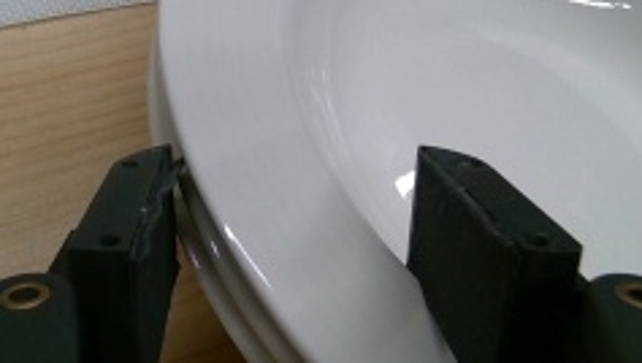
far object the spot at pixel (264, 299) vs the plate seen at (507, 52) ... The plate seen at (507, 52).
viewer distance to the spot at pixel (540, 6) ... 20 cm.
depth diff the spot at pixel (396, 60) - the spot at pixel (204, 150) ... 8 cm.
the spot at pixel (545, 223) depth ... 8 cm.
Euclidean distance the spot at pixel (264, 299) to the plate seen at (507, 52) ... 15 cm.
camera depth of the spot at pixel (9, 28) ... 16 cm.
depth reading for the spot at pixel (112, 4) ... 18 cm.
